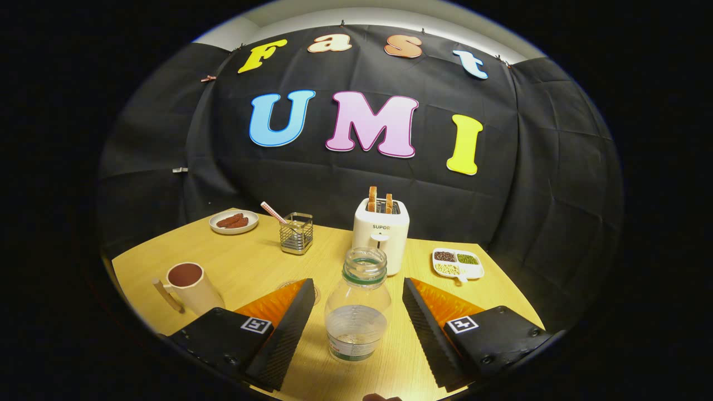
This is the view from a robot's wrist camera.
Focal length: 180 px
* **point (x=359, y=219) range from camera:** 37.5 cm.
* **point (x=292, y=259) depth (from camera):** 41.7 cm.
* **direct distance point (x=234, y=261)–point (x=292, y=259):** 15.6 cm.
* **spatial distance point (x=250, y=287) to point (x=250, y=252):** 17.7 cm.
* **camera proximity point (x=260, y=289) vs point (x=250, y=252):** Point (x=260, y=289).
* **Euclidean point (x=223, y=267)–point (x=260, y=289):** 14.0 cm.
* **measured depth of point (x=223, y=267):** 31.8 cm.
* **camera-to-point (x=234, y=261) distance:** 35.8 cm.
